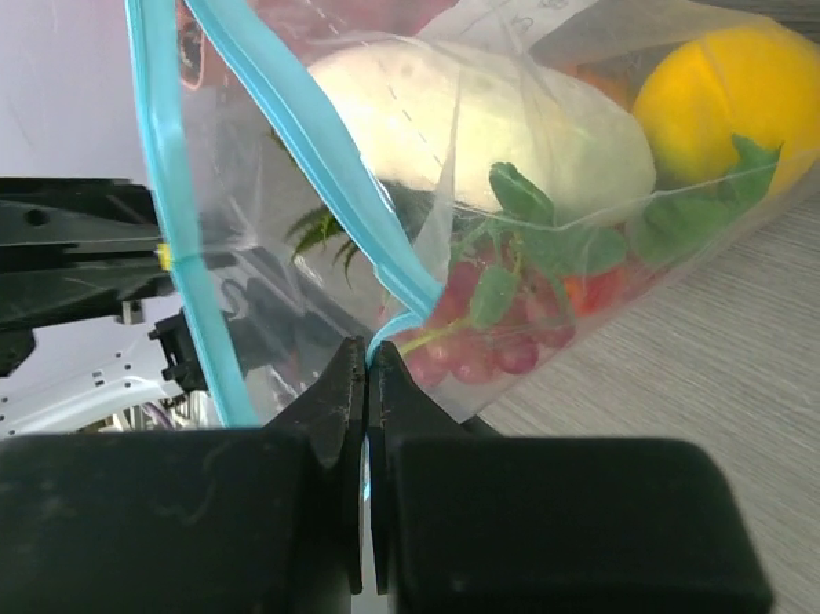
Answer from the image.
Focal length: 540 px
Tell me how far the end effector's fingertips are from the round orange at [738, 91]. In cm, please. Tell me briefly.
The Euclidean distance from the gripper fingertips to the round orange at [738, 91] is 15.8 centimeters.

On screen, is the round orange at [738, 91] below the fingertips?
No.

